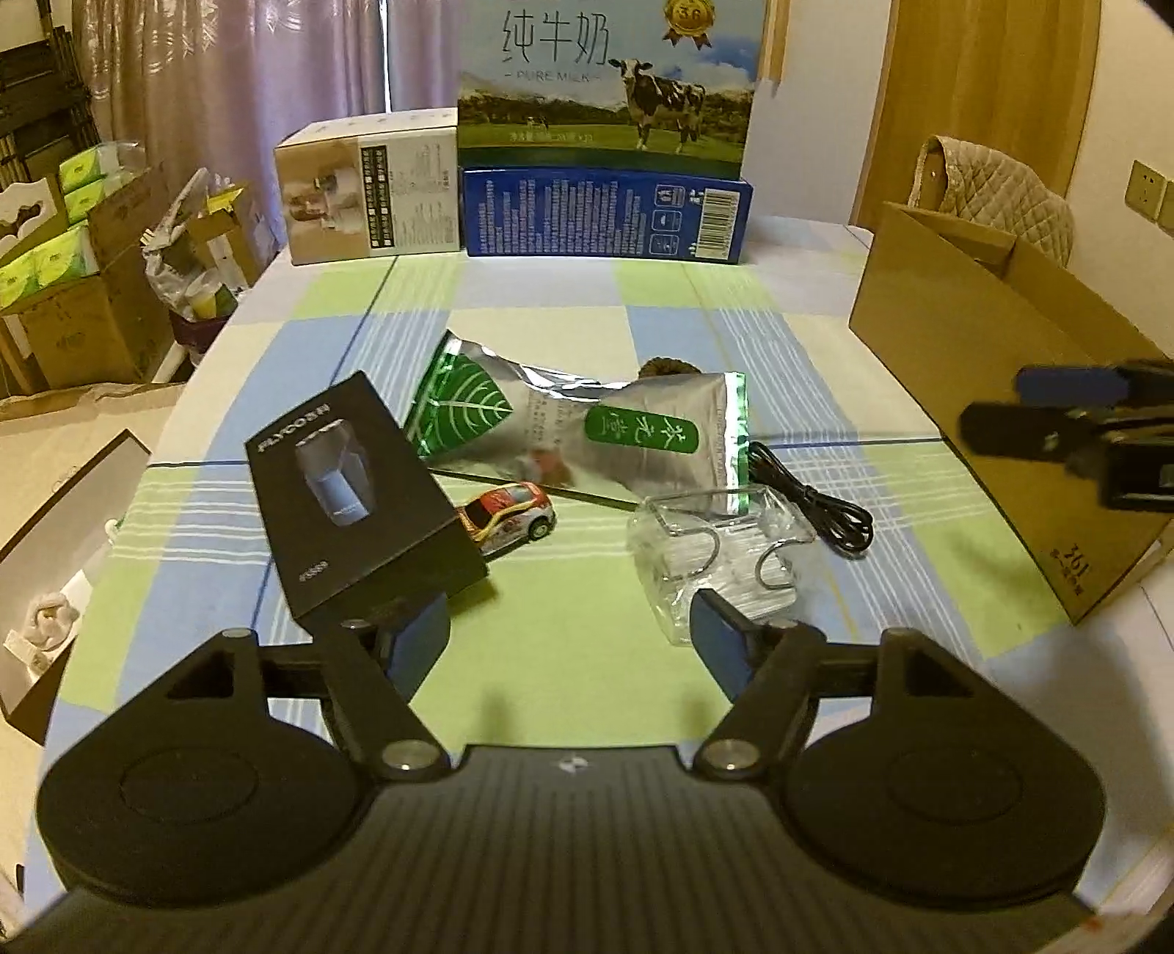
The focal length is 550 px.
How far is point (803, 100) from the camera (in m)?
0.749
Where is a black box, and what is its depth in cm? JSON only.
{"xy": [360, 528], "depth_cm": 20.7}
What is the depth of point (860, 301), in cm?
42.7
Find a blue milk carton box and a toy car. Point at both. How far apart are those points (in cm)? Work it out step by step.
Blue milk carton box: at (617, 213), depth ≈ 48.3 cm
Toy car: at (507, 514), depth ≈ 25.8 cm
Offset in the image plane ≈ 27.3 cm
Depth offset = 48.3 − 25.8 = 22.5 cm
Distance = √(offset in the image plane² + depth offset²) = √(27.3² + 22.5²) = 35.4 cm
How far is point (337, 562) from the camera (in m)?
0.198
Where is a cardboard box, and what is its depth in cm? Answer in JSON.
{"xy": [368, 187], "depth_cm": 44.5}
